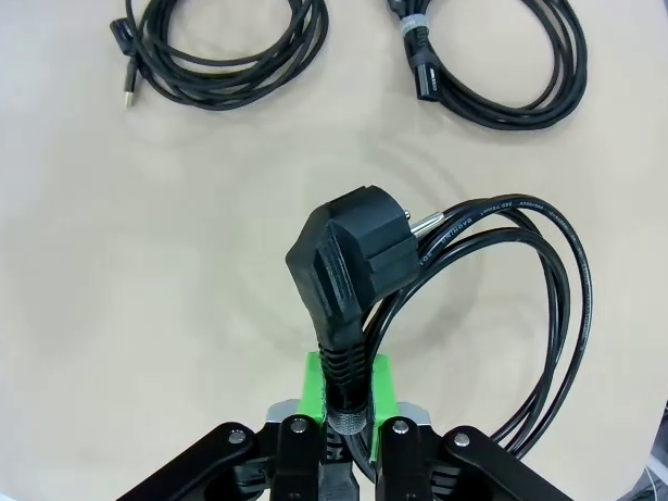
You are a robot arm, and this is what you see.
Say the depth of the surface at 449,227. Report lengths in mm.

The depth is 146 mm.

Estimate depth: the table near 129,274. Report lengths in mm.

Close to 269 mm.

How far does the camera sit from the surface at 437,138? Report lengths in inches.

Depth: 10.1 in.

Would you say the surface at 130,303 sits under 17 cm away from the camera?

no

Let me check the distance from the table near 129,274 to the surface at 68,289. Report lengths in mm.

Approximately 65 mm.

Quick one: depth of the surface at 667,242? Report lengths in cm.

Looks like 26.5 cm.

